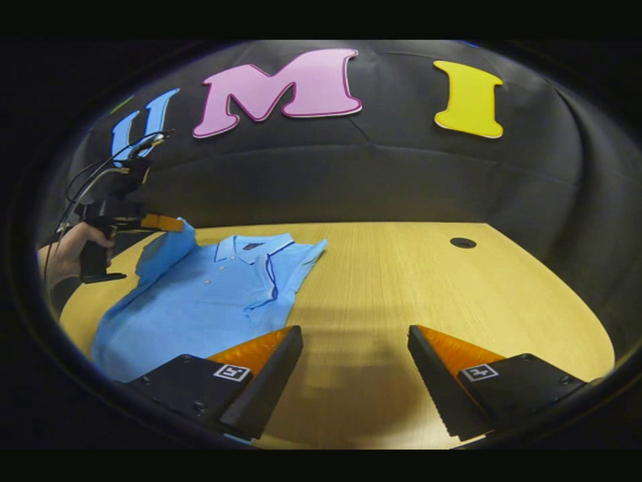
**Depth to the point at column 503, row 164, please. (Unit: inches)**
12.1 in

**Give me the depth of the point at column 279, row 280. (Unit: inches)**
11.7 in

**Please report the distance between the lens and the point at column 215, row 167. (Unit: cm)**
44.2 cm

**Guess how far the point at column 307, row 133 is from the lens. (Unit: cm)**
37.6 cm

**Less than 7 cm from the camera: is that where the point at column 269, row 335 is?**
No

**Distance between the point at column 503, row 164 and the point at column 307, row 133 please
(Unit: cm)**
49.4 cm

